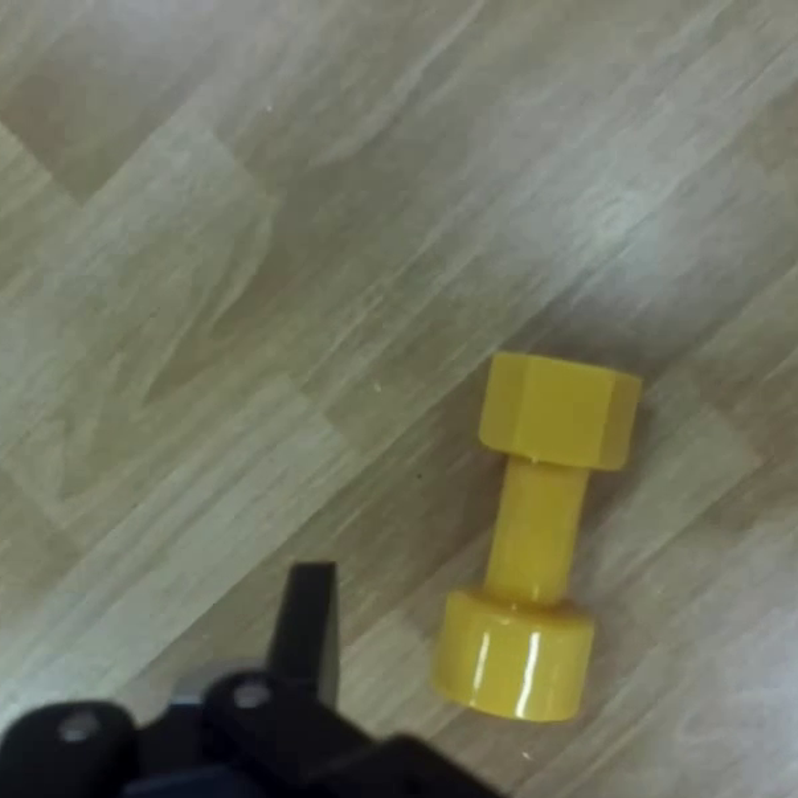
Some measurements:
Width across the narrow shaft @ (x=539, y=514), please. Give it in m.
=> 0.015 metres
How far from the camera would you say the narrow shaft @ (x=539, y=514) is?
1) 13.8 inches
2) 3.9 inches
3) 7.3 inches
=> 3
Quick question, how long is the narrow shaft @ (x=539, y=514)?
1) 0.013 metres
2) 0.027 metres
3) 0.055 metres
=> 2
